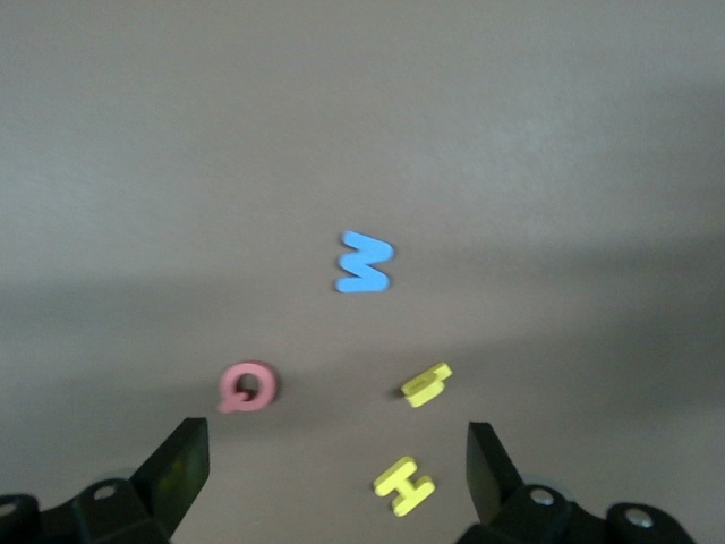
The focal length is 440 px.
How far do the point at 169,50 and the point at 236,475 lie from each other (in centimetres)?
27.0

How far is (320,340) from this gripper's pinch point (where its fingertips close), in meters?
0.126

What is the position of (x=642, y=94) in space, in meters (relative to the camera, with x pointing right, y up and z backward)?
(0.185, 0.121, -0.290)

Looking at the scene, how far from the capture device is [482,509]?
129mm

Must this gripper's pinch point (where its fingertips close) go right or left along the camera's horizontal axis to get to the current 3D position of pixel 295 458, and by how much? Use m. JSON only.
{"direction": "left", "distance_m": 0.037}

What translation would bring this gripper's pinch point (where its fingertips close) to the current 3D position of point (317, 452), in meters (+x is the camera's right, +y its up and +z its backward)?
(-0.022, -0.056, -0.131)

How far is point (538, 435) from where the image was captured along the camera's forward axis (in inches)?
12.24

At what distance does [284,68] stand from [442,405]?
0.787 feet

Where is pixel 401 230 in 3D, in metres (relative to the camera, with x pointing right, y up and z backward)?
(0.023, 0.030, -0.284)

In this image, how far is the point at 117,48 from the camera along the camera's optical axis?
255mm

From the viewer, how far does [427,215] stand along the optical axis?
0.284 meters

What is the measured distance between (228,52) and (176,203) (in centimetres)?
9.6

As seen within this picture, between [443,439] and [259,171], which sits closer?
[259,171]

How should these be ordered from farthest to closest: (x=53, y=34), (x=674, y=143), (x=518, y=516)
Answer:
(x=674, y=143), (x=53, y=34), (x=518, y=516)

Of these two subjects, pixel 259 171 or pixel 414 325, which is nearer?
pixel 259 171

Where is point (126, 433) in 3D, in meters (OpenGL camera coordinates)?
(-0.154, -0.101, -0.281)

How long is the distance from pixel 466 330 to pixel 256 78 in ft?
0.682

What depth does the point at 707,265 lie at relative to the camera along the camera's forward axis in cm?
30.9

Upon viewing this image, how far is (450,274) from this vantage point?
0.291m

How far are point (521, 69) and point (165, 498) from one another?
29.5 centimetres

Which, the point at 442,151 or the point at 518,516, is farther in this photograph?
the point at 442,151

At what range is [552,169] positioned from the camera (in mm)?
290

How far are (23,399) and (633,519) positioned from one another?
325mm

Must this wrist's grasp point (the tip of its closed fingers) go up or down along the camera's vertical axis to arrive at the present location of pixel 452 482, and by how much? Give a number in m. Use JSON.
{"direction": "down", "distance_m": 0.083}

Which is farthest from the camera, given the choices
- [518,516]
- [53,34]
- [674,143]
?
[674,143]

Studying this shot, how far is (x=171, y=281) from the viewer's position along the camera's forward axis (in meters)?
0.273

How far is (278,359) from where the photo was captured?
285 millimetres
